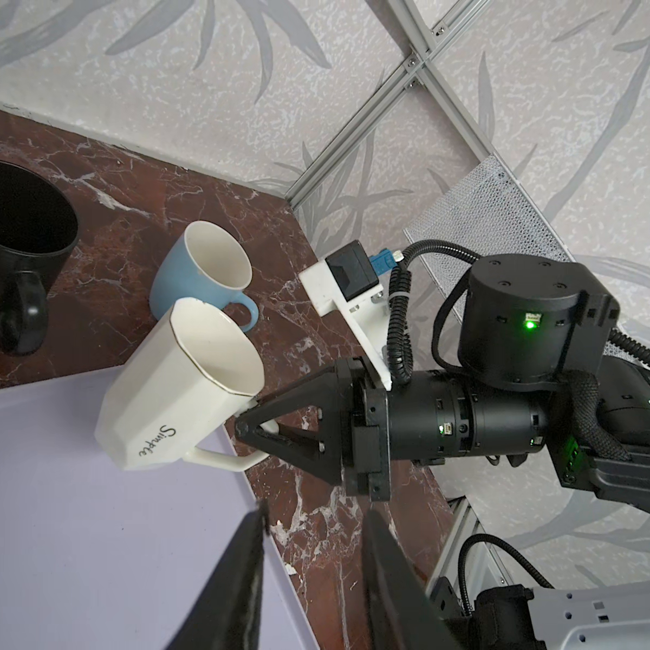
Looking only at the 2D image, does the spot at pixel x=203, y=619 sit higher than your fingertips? no
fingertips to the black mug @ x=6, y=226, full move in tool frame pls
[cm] left 25.4 / up 1.9 / forward 24.1
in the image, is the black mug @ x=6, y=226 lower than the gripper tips no
